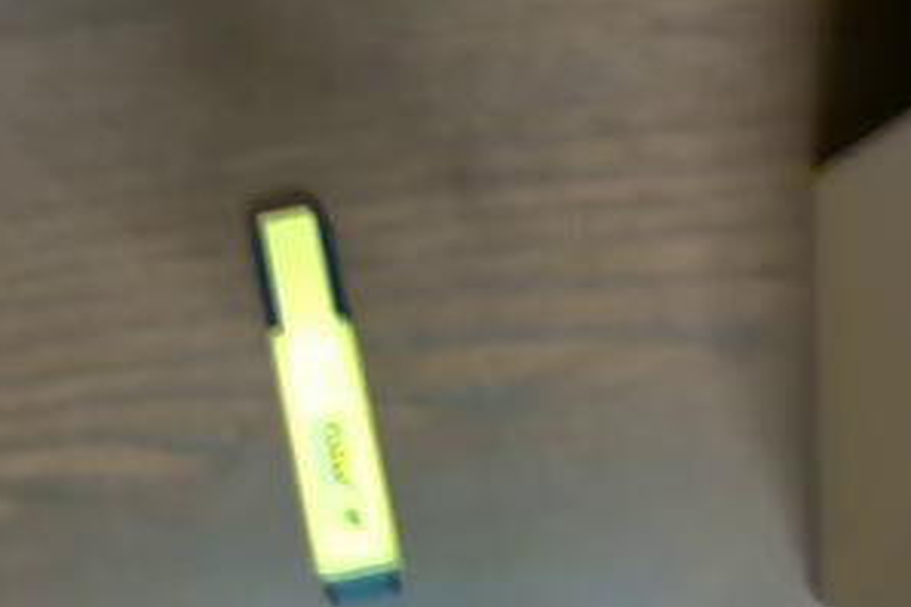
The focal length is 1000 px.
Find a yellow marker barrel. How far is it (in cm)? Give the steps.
Position in the image: (317, 357)
Edges: (282, 408), (366, 391)
Size in pixels = √((366 − 282)² + (408 − 391)²) = 86 px
Actual size ≈ 2.5 cm
Distance = focal length × actual size ÷ size in pixels = 1000 × 2.5 ÷ 86 = 29.1 cm
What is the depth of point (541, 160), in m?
0.310
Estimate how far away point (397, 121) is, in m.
0.310
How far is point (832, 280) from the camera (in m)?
0.299
